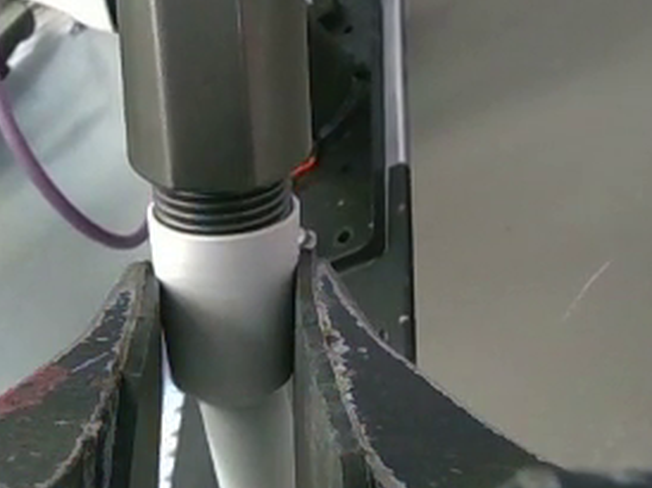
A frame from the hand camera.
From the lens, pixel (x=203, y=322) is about 13.2 cm away.
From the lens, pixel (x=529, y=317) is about 34.1 cm away.
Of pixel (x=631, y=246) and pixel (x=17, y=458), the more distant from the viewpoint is pixel (x=631, y=246).
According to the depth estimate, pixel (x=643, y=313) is 31.6 cm from the camera.
